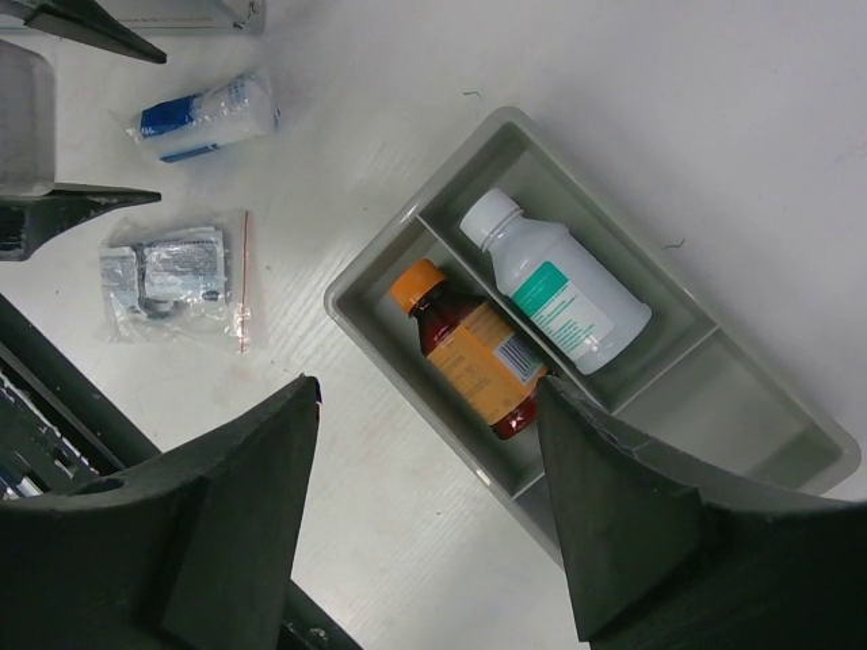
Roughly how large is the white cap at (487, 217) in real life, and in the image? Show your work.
Actual span: about 2.7 cm
Opposite edges: (469, 237), (508, 197)
Span in the image = sqrt((508 - 469)^2 + (237 - 197)^2) = 56 px
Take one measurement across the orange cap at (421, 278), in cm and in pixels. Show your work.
Actual span: about 2.8 cm
Opposite edges: (397, 301), (436, 265)
Span in the image = sqrt((436 - 397)^2 + (301 - 265)^2) = 53 px
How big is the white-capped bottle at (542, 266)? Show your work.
Actual span: about 9.9 cm
Opposite edges: (477, 202), (624, 348)
Span in the image = sqrt((624 - 477)^2 + (348 - 202)^2) = 207 px
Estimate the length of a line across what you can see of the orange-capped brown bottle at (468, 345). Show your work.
Actual span: about 4.0 cm
Opposite edges: (441, 371), (500, 317)
Span in the image = sqrt((500 - 441)^2 + (371 - 317)^2) = 80 px
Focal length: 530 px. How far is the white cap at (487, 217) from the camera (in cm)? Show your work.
Depth = focal length * actual span / span in the image = 530 * 2.7 / 56 = 25.6 cm
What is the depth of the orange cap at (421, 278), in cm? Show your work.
Depth = focal length * actual span / span in the image = 530 * 2.8 / 53 = 28.0 cm
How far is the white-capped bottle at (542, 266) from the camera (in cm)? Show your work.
Depth = focal length * actual span / span in the image = 530 * 9.9 / 207 = 25.3 cm
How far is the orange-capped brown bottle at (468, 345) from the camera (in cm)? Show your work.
Depth = focal length * actual span / span in the image = 530 * 4.0 / 80 = 26.5 cm
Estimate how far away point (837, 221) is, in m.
0.258
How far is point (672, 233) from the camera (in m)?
0.275
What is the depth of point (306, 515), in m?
0.339
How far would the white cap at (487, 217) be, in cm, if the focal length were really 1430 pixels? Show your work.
Depth = focal length * actual span / span in the image = 1430 * 2.7 / 56 = 68.9 cm
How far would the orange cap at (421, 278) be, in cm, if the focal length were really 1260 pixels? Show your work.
Depth = focal length * actual span / span in the image = 1260 * 2.8 / 53 = 66.6 cm
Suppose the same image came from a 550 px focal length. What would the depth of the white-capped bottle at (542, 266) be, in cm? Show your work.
Depth = focal length * actual span / span in the image = 550 * 9.9 / 207 = 26.3 cm
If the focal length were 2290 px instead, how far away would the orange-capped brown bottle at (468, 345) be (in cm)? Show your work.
Depth = focal length * actual span / span in the image = 2290 * 4.0 / 80 = 114.5 cm
